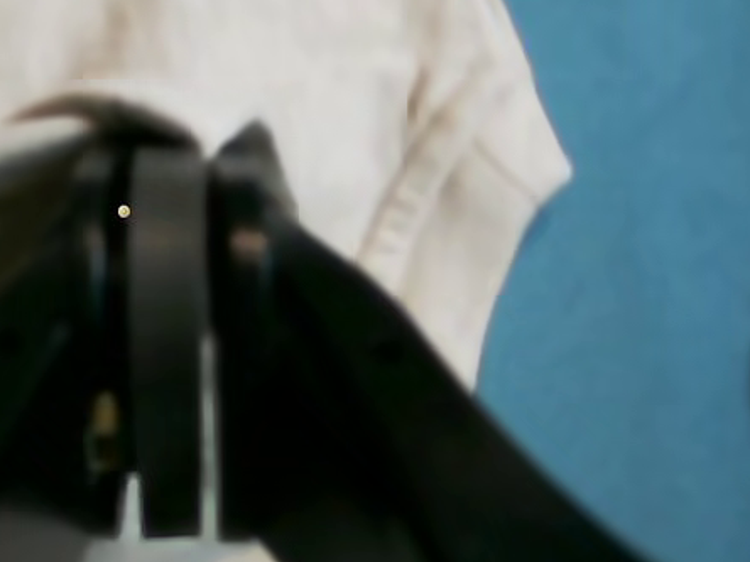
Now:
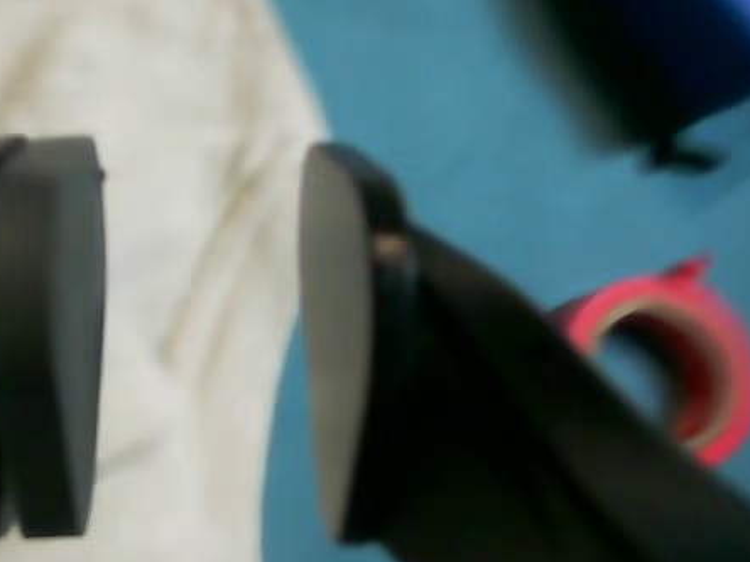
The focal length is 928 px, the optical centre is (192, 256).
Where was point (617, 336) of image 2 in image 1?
out of view
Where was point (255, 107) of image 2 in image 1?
[439, 24]
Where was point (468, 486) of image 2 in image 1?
on the gripper
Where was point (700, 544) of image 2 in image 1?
on the gripper
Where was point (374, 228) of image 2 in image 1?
on the gripper
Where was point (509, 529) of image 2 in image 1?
on the gripper
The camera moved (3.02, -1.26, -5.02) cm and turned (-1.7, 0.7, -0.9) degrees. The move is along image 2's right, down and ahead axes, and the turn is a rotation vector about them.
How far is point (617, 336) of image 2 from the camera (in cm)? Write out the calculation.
Match in image 1: out of view, so can't triangulate
Estimated depth ≈ 22.9 cm
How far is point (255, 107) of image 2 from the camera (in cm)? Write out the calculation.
Match in image 1: (439, 24)
Lens distortion: small
Corrected for the turn = (439, 24) rotated by (1.7, -0.7, 0.9) degrees = (433, -1)
Parallax in x = 433 − 255 = 178 px
Pixels from centre = 433 − 192 = 241 px
Depth = (focal length × move right − pixels from centre × move ahead) / parallax = (928 × 3.02 − 241 × (-5.02)) / 178 = (2802.56 − (-1209.82)) / 178 = 4012.38 / 178 = 22.5 cm
